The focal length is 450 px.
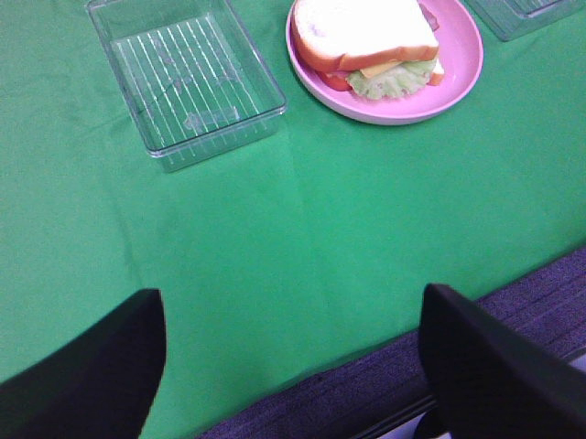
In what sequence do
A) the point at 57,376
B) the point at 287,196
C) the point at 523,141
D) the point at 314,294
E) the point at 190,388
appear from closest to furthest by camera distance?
the point at 57,376 → the point at 190,388 → the point at 314,294 → the point at 287,196 → the point at 523,141

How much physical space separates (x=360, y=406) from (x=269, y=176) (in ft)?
2.533

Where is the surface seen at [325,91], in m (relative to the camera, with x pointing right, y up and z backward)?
(0.036, 0.114, -0.474)

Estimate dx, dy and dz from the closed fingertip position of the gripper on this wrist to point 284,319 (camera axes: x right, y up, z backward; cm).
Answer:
(-0.6, -7.0, -26.1)

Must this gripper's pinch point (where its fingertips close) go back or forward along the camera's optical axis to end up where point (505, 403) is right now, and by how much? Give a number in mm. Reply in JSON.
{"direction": "back", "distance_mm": 41}

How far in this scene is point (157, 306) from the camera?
0.111m

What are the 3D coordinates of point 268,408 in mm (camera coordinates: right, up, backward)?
(-49, -461, -1002)

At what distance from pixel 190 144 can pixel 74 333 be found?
180 millimetres

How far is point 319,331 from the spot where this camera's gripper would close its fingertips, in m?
0.272

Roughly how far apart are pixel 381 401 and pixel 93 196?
84.9cm

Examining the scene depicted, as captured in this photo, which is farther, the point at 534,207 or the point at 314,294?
the point at 534,207

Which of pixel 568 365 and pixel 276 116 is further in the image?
pixel 276 116

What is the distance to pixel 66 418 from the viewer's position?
0.070m

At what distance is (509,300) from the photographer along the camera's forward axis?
1166mm

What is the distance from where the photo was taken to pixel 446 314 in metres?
0.103

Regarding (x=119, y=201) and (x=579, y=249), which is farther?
(x=579, y=249)

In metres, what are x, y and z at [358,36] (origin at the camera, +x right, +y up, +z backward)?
(0.066, 0.159, -0.443)

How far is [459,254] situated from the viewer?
41.9 centimetres

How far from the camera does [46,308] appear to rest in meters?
0.370

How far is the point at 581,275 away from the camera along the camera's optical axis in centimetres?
121.8

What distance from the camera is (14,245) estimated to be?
1.276 feet

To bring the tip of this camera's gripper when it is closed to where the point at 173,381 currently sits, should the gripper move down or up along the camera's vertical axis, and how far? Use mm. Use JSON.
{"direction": "down", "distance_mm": 111}

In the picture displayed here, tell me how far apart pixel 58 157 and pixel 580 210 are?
1.659 ft

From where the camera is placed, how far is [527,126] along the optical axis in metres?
0.485

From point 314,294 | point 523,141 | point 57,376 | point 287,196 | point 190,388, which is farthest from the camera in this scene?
point 523,141

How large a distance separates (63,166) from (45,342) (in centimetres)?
15.7

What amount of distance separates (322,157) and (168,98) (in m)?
0.167
